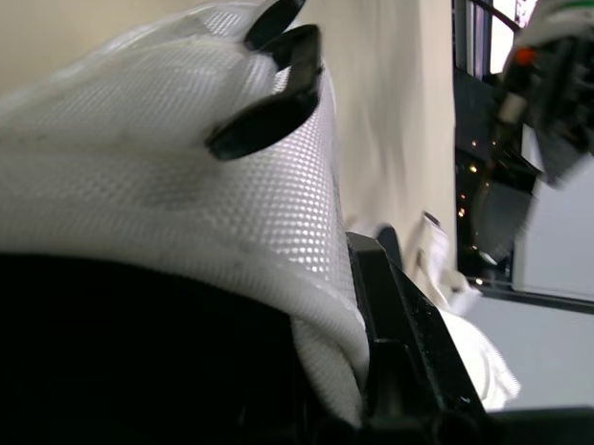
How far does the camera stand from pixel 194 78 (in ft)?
0.199

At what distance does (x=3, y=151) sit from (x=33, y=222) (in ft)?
0.051

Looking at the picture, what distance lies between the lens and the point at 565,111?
177 millimetres

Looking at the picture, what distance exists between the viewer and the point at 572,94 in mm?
174

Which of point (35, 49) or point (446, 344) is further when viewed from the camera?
point (35, 49)

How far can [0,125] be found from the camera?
2.48 inches

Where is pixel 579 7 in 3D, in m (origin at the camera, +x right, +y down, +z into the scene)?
(0.150, -0.115, 0.194)

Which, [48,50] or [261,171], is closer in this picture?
[261,171]

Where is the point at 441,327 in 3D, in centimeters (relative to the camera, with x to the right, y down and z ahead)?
(2.4, 1.8, 6.2)

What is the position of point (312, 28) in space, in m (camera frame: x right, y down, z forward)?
(0.003, -0.034, 0.064)

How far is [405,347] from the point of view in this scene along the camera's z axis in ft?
0.185

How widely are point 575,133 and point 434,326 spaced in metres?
0.176

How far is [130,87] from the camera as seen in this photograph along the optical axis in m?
0.062

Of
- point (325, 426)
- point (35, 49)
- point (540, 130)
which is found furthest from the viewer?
point (540, 130)

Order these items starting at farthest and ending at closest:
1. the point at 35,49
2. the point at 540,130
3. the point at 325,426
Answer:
the point at 540,130 > the point at 35,49 > the point at 325,426

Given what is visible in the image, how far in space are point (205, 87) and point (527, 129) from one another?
184mm

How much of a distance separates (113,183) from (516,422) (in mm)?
66

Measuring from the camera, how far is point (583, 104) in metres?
0.175

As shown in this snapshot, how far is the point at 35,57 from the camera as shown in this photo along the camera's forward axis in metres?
0.100

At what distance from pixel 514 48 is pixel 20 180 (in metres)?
0.230

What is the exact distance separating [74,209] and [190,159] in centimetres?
1.8

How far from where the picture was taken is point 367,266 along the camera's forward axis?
70mm

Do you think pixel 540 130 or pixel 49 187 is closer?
pixel 49 187
